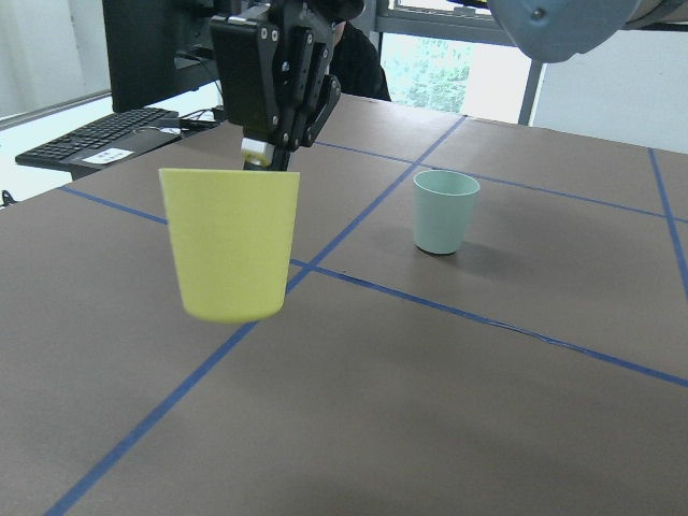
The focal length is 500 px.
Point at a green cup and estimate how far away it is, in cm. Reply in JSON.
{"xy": [438, 217], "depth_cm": 59.4}
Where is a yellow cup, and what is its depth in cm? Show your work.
Location: (230, 217)
Edge pixels: (171, 244), (290, 247)
Size in the image = √((290 - 171)² + (247 - 244)²) = 119 px
Physical size ≈ 7.3 cm
Distance = focal length × physical size / size in the image = 500 × 7.3 / 119 = 30.7 cm
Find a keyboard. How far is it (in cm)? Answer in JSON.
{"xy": [118, 137], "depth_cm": 95.4}
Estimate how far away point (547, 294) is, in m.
0.537
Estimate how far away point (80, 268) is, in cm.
54.8
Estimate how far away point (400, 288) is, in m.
0.535
